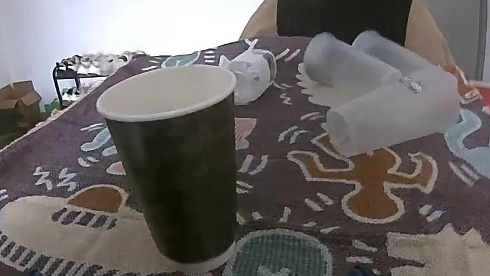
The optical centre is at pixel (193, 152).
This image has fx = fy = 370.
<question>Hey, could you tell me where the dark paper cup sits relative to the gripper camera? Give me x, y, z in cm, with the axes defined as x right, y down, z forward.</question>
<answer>(-1.3, -2.2, 19.3)</answer>
